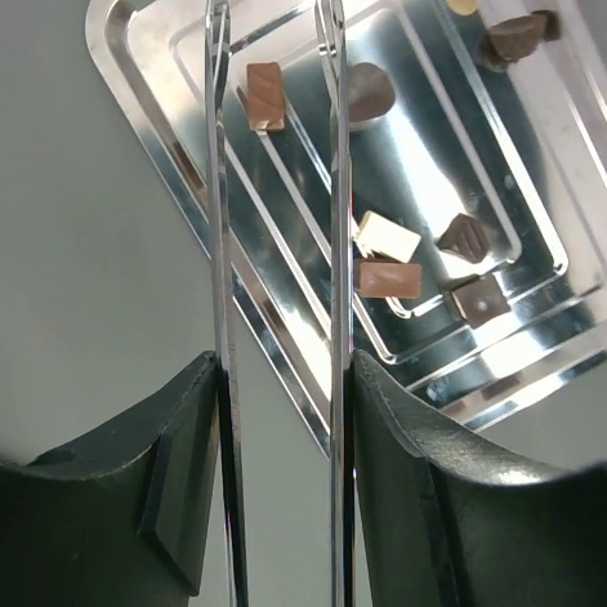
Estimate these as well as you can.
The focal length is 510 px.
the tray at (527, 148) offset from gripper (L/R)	Right by 14.9cm.
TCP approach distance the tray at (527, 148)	19.0cm.
